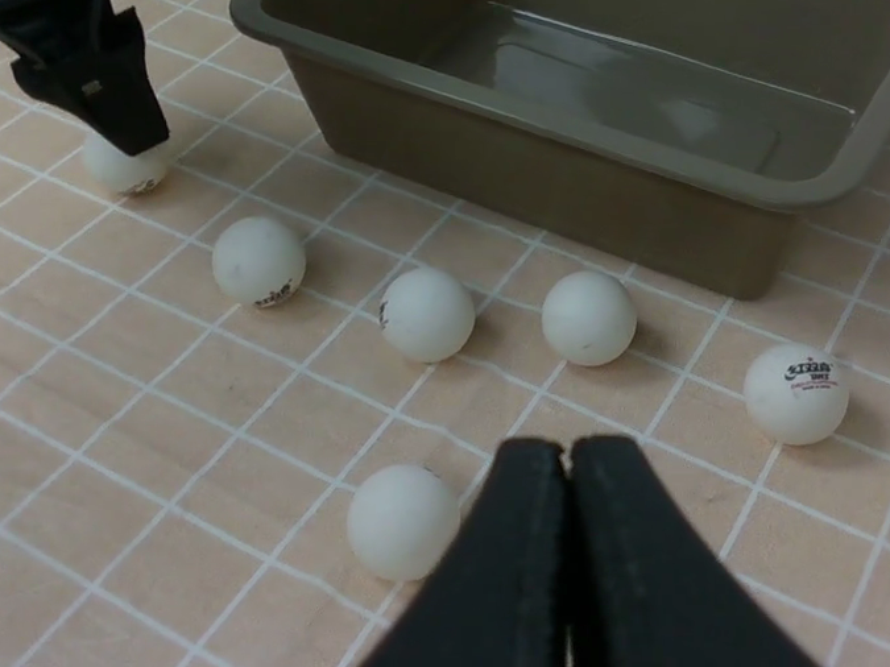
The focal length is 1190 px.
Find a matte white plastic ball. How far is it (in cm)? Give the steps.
Position in the image: (588, 320)
Edge pixels: (555, 285), (621, 351)
Apparent size = sqrt((621 - 555)^2 + (351 - 285)^2) = 93 px
Physical size: about 3.9 cm
Distance from the camera = focal length * physical size / apparent size = 1190 * 3.9 / 93 = 49.9 cm
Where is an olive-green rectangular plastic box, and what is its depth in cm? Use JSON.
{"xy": [617, 50], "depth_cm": 69.2}
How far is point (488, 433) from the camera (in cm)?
48.3
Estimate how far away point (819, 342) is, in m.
0.52
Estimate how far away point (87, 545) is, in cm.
44.4
